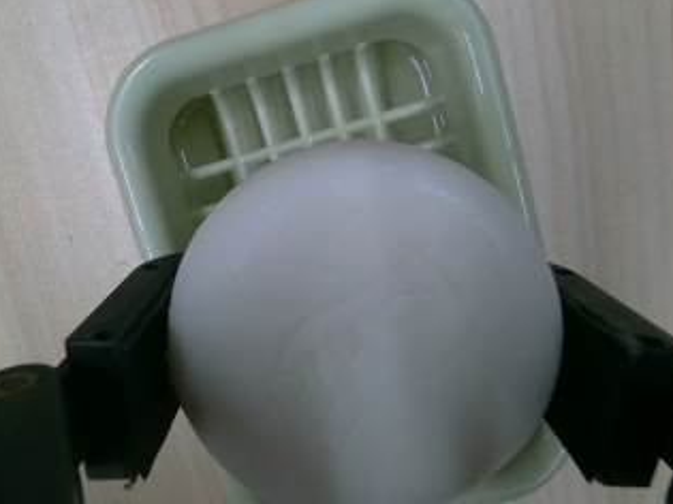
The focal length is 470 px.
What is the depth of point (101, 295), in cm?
13.8
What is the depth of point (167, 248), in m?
0.102
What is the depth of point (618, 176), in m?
0.130
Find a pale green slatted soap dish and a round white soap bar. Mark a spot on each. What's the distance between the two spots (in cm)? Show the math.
Pale green slatted soap dish: at (349, 65), depth ≈ 10.8 cm
Round white soap bar: at (364, 338), depth ≈ 6.6 cm
Difference in the image plane ≈ 5.6 cm
Depth difference = 10.8 − 6.6 = 4.2 cm
Straight-line distance = √(difference in the image plane² + depth difference²) = √(5.6² + 4.2²) = 7.0 cm
